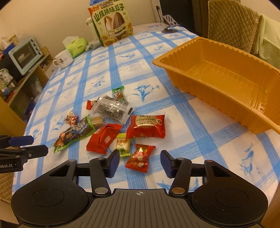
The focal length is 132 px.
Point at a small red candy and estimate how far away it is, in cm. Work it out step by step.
Pixel: (140, 158)
Edges: (135, 170), (144, 144)
Size in the image = √((144 - 135)² + (170 - 144)²) = 28 px
Physical size ≈ 4.1 cm
Depth = focal length · physical size / size in the image = 132 · 4.1 / 28 = 19.3 cm
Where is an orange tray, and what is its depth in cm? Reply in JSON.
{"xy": [198, 51], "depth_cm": 30.5}
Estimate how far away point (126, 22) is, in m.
0.547
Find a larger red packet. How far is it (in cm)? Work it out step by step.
Pixel: (149, 127)
Edges: (128, 127), (164, 126)
Size in the image = √((164 - 128)² + (127 - 126)²) = 36 px
Physical size ≈ 6.0 cm
Depth = focal length · physical size / size in the image = 132 · 6.0 / 36 = 22.0 cm
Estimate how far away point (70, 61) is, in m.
0.576
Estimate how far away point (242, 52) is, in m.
0.220
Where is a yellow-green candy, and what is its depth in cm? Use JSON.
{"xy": [122, 144], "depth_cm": 21.1}
